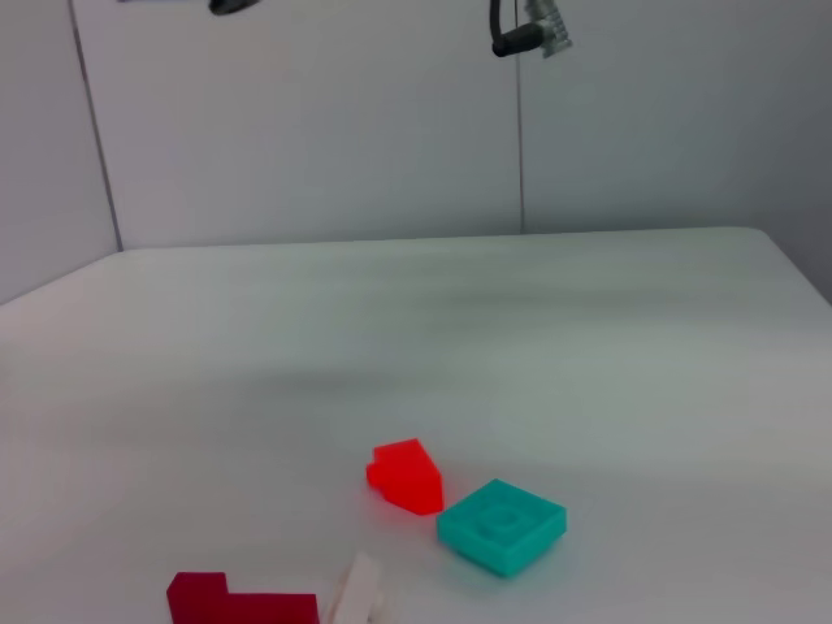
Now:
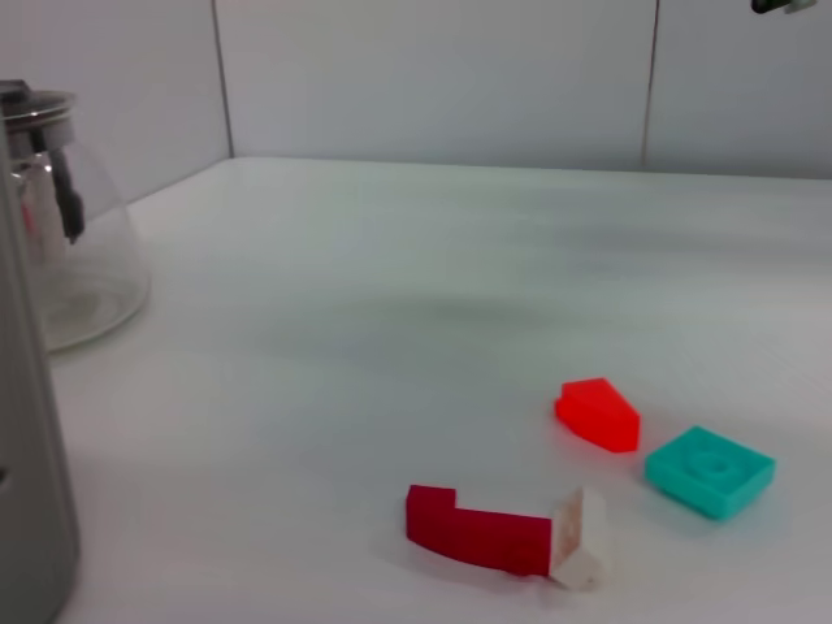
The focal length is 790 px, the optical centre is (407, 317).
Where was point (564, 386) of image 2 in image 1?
[375, 451]
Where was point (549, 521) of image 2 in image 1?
[314, 597]
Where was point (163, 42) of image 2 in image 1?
[32, 143]
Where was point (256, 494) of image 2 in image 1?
[29, 598]
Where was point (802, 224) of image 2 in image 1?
[662, 272]
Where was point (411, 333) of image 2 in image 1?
[248, 411]
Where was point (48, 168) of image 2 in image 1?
out of view
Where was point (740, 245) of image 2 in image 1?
[597, 296]
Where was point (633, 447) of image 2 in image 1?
[439, 508]
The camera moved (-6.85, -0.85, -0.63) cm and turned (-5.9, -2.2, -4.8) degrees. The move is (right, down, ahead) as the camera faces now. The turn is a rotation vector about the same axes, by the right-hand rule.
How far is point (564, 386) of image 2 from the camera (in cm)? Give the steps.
Match in image 1: (375, 451)
Lens distortion: small
With the camera's turn undone = (375, 451) rotated by (5.9, 2.2, 4.8) degrees = (398, 367)
Parallax in x = 398 - 564 = -166 px
Pixels from centre = 398 - 407 = -9 px
Depth = (focal length × move right - pixels from centre × move ahead) / parallax = (790 × (-6.85) - (-9) × (-0.63)) / (-166) = (-5411.5 - 5.67) / (-166) = -5417.17 / (-166) = 32.6 cm
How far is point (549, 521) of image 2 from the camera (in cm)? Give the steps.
Match in image 1: (314, 597)
Lens distortion: small
With the camera's turn undone = (314, 597) rotated by (5.9, 2.2, 4.8) degrees = (328, 500)
Parallax in x = 328 - 549 = -221 px
Pixels from centre = 328 - 407 = -79 px
Depth = (focal length × move right - pixels from centre × move ahead) / parallax = (790 × (-6.85) - (-79) × (-0.63)) / (-221) = (-5411.5 - 49.77) / (-221) = -5461.27 / (-221) = 24.7 cm
